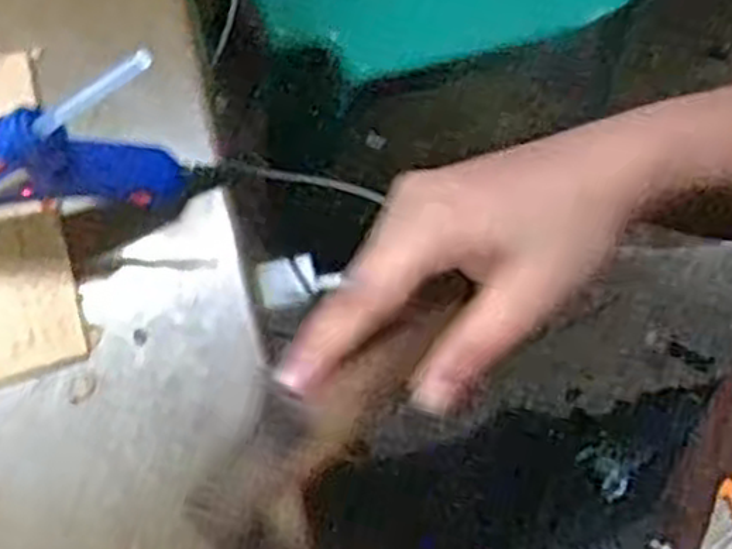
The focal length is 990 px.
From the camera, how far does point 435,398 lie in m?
0.370

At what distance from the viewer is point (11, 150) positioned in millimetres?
371

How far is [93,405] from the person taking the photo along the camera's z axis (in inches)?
16.97

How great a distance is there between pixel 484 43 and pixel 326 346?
0.647m

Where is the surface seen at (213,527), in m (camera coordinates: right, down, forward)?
(-0.066, 0.104, 0.433)

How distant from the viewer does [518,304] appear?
36.8cm

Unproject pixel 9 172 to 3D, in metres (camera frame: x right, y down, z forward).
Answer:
(-0.143, -0.040, 0.381)

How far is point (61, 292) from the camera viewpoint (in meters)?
0.436

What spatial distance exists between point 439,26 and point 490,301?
614 millimetres

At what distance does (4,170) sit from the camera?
37.8cm

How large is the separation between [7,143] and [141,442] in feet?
0.469

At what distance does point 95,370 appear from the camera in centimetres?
43.3

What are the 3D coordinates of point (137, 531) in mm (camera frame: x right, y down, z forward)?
(-97, 107, 427)

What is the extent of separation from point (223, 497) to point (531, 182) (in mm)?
184

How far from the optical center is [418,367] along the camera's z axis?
368 mm

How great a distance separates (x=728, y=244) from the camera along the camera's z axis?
1.343ft
